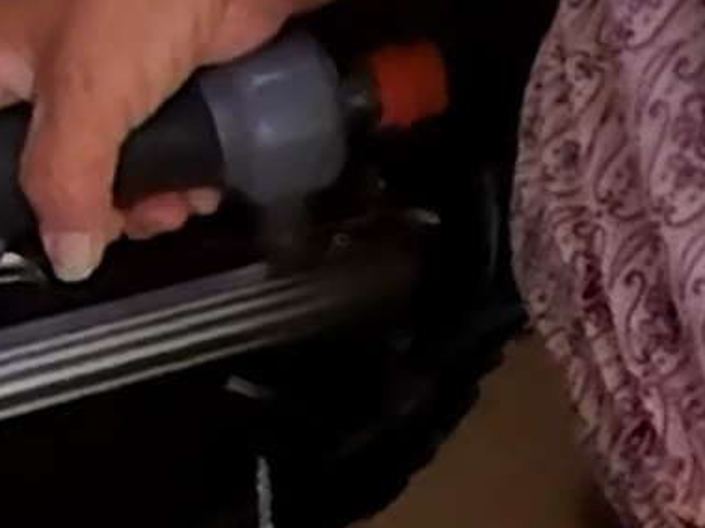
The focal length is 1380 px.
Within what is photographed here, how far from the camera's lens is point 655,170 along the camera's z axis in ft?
0.852

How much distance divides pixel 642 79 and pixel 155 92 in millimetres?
189

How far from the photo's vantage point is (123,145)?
1.378 feet

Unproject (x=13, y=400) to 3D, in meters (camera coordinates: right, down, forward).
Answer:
(-0.125, 0.051, 0.512)

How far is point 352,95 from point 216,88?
49 mm

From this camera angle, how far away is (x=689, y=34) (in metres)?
0.255

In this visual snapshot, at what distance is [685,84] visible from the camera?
25.7 cm

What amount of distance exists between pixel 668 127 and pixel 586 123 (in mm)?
34

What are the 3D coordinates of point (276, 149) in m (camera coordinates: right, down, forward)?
(-0.024, -0.036, 0.446)

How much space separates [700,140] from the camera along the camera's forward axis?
0.840 feet

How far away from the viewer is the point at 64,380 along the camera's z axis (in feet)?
1.689

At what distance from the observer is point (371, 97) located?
0.472m

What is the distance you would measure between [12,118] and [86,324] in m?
0.095

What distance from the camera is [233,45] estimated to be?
1.399 feet

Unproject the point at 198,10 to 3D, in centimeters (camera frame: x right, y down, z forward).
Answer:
(-4.4, -7.3, 40.7)

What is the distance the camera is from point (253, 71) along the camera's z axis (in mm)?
441

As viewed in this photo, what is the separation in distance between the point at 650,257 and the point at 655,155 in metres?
0.028
